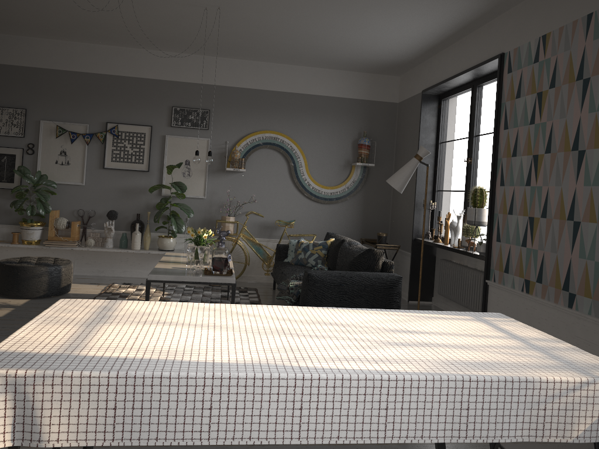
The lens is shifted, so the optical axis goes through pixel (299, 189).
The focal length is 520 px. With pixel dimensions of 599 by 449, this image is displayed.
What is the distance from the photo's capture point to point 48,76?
261 inches

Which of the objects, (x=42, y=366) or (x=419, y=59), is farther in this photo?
(x=419, y=59)

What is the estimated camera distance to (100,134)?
6.69m

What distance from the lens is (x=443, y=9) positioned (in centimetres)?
468

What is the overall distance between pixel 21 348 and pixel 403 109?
20.6 feet

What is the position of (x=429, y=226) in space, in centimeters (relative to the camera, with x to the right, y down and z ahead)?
(157, 45, 622)

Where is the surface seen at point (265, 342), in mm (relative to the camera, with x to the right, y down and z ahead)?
(-106, 483, 1624)

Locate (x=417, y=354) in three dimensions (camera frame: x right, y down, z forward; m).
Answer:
(0.37, 0.51, 1.61)

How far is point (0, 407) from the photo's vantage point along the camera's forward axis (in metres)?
1.24

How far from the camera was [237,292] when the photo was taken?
243 inches

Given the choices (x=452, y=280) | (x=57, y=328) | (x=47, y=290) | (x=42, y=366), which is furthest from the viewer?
(x=452, y=280)

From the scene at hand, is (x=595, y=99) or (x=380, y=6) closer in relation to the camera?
(x=595, y=99)

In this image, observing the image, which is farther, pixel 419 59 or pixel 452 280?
pixel 419 59

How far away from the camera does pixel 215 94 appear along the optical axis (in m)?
6.96

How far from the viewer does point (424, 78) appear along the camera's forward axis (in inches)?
253

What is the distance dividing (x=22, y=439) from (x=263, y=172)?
587 centimetres

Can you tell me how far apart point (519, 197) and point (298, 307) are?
110 inches

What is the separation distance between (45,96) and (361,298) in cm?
486

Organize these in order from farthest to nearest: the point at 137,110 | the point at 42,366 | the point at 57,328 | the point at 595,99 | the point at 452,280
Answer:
the point at 137,110 > the point at 452,280 > the point at 595,99 > the point at 57,328 > the point at 42,366

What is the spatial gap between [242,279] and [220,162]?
1602 mm

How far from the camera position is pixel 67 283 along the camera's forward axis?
548 cm

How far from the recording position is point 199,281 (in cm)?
428

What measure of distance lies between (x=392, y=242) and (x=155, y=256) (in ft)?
10.6
